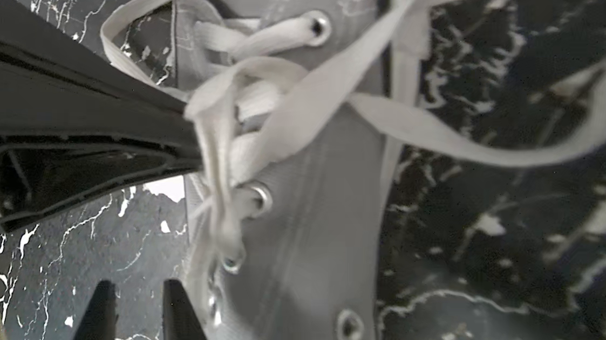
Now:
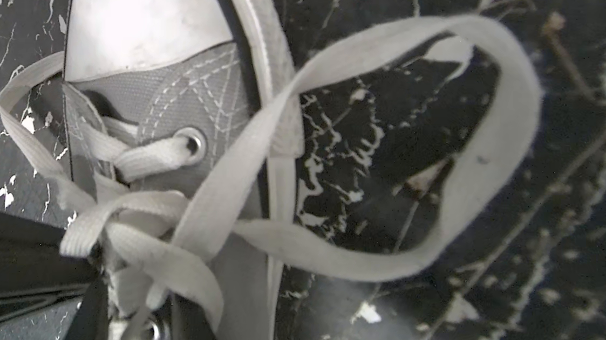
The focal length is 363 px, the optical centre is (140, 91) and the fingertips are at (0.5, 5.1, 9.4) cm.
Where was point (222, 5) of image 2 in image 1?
out of view
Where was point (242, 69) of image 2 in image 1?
out of view
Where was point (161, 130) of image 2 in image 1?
[286, 14]
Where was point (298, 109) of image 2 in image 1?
[426, 16]
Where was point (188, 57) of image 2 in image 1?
out of view
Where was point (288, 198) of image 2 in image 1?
[410, 94]
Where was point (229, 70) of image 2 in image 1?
out of view
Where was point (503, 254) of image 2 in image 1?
out of view
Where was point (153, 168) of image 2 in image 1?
[276, 47]
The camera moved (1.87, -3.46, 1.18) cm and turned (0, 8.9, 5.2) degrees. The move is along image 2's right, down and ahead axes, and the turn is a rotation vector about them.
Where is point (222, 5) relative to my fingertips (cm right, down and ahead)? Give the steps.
Same point in image 1: out of view, so can't triangulate
Estimated depth ≈ 10.0 cm
Right of the camera ≈ 2.2 cm
Down from the camera ≈ -2.2 cm
Offset = (right, down, depth) − fingertips = (2.2, -2.2, 10.0) − (0.5, 5.1, 9.4) = (1.7, -7.3, 0.6) cm
Would the fingertips close on that exact spot? no
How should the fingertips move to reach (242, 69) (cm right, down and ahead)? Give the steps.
Same point in image 1: out of view, so can't triangulate
Estimated depth ≈ 9.7 cm
Right of the camera = (x − centre x) × depth ÷ focal length = (242 − 140) × 9.7 ÷ 363 = 2.7 cm
Down from the camera = (y − centre y) × depth ÷ focal length = (69 − 91) × 9.7 ÷ 363 = -0.6 cm
Offset = (right, down, depth) − fingertips = (2.7, -0.6, 9.7) − (0.5, 5.1, 9.4) = (2.2, -5.7, 0.3) cm
Would the fingertips close on that exact spot? no
